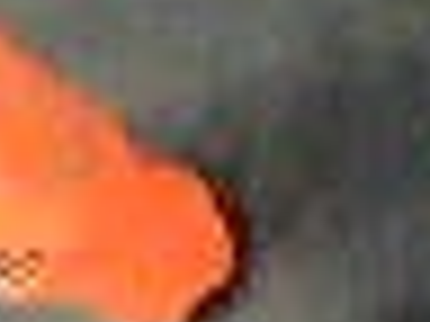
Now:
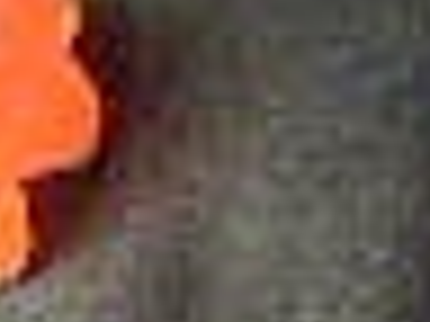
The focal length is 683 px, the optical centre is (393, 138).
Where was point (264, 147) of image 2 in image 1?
[307, 281]
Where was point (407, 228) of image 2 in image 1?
[363, 314]
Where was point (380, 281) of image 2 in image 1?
out of view
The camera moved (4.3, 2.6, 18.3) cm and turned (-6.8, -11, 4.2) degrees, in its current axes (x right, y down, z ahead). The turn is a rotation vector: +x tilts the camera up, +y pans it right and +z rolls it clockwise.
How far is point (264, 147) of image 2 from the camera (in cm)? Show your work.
Same point in image 1: (307, 281)
Lens distortion: small
Without the rotation = (307, 281) rotated by (6.8, 11, -4.2) degrees = (447, 198)
Parallax in x = 447 − 264 = 183 px
Pixels from centre = 447 − 393 = 54 px
Depth = (focal length × move right − pixels from centre × move ahead) ÷ parallax = (683 × 4.3 − 54 × 18.3) ÷ 183 = (2936.9 − 988.2) ÷ 183 = 1948.7 ÷ 183 = 10.6 cm
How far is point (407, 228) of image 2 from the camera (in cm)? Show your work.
Same point in image 1: (363, 314)
Lens distortion: small
Without the rotation = (363, 314) rotated by (6.8, 11, -4.2) degrees = (504, 228)
Parallax in x = 504 − 407 = 97 px
Pixels from centre = 504 − 393 = 111 px
Depth = (focal length × move right − pixels from centre × move ahead) ÷ parallax = (683 × 4.3 − 111 × 18.3) ÷ 97 = (2936.9 − 2031.3) ÷ 97 = 905.6 ÷ 97 = 9.3 cm
